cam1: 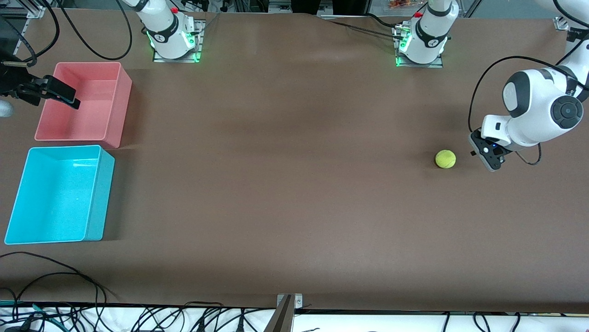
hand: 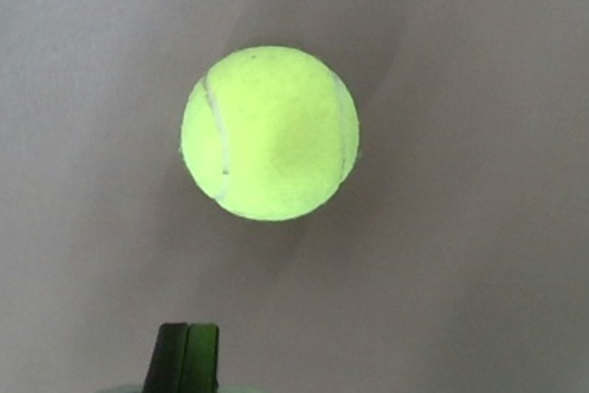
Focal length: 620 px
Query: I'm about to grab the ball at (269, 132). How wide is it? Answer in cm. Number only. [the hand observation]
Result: 6.5
